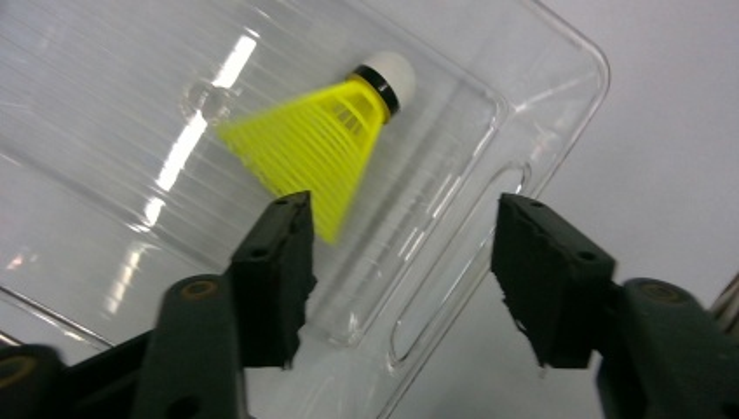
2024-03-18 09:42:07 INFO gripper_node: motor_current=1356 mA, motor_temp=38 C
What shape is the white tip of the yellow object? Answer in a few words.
a rounded dome
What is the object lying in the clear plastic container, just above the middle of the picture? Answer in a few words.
a yellow shuttlecock
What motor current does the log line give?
The log line gives a motor current of 1356 mA.
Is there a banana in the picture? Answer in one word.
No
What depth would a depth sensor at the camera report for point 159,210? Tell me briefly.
The depth is 18.4 centimetres.
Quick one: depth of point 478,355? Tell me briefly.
About 20.7 centimetres from the camera.
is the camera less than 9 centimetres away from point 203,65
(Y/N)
N.
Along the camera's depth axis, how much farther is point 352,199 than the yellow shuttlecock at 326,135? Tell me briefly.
3.3 centimetres more distance.
